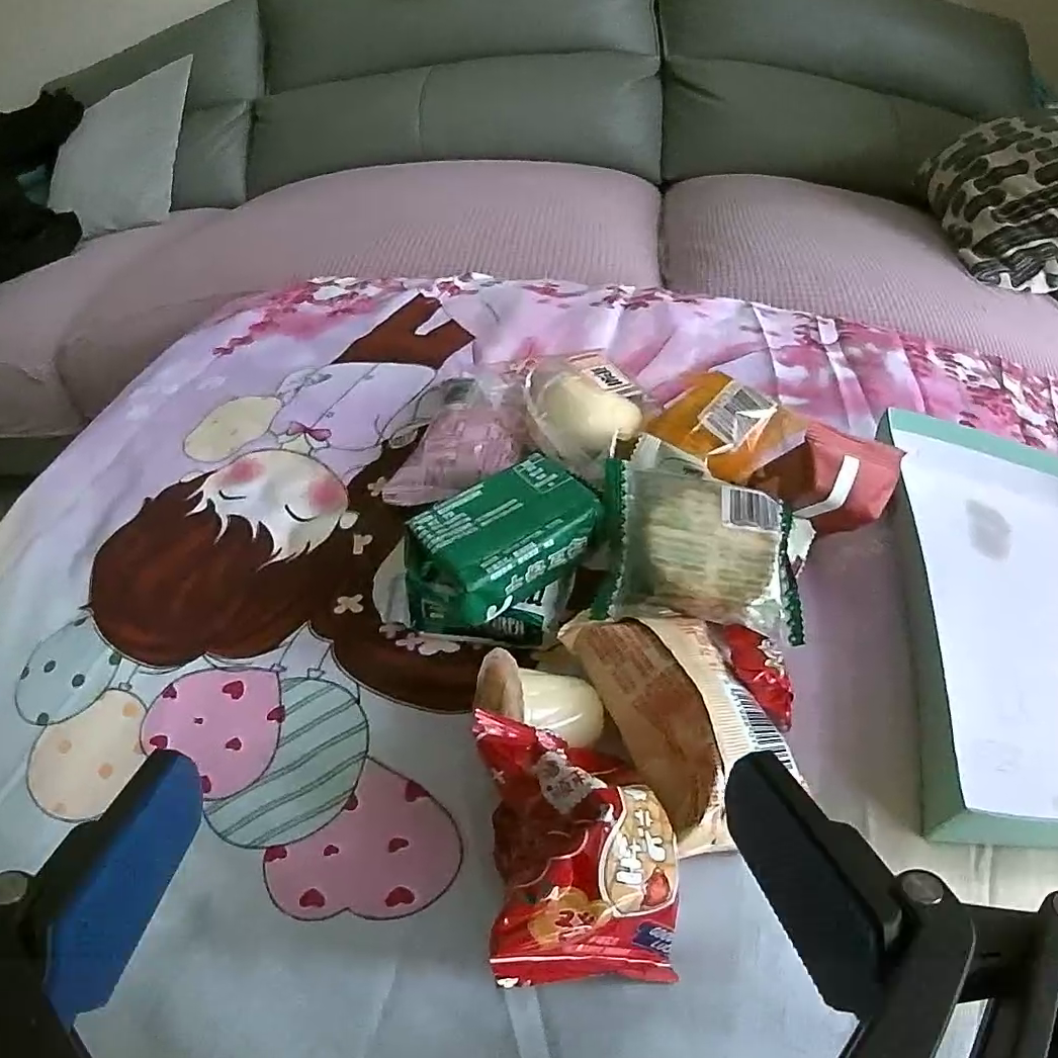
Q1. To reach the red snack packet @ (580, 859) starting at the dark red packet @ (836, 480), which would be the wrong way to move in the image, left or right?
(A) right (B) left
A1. A

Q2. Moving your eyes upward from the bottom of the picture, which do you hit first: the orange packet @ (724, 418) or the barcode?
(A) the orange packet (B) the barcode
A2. B

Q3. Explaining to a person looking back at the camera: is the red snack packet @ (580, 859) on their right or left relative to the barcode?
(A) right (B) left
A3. A

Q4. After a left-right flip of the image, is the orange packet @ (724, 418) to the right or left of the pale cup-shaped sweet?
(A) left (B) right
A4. A

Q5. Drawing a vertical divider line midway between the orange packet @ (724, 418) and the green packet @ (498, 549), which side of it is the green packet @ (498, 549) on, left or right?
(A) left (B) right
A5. A

